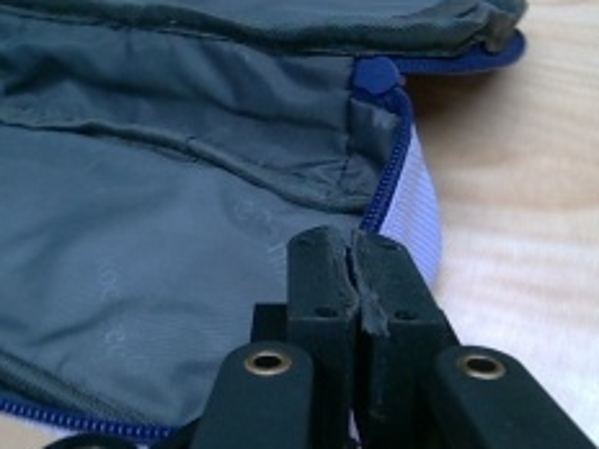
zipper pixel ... (383, 202)
